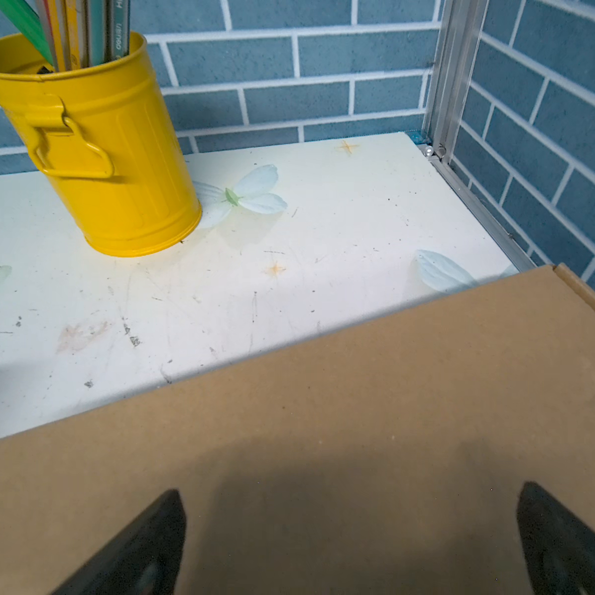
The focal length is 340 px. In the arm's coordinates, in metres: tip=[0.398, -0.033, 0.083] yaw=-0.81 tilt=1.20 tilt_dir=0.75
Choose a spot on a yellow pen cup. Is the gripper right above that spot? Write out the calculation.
Yellow pen cup: pixel (93, 154)
Where the gripper would land: (342, 520)
Error right in the image: about -0.149 m
Error up in the image: about 0.178 m
Image right, in the arm's axes = (cos(yaw), sin(yaw)) = (cos(-0.81), sin(-0.81)) = (0.689, -0.724)
Image up, in the arm's axes = (-sin(yaw), cos(yaw)) = (0.724, 0.689)
Move = error right * image right + error up * image up = -0.149 * (0.689, -0.724) + 0.178 * (0.724, 0.689) = (0.026, 0.231) m
Goal = tip + move = (0.398, -0.033) + (0.026, 0.231) = (0.424, 0.198) m
Distance to move = sqrt(0.026^2 + 0.231^2) = 0.232 m
Lined up (within 0.02 m)? 0.232 >= 0.02, so no
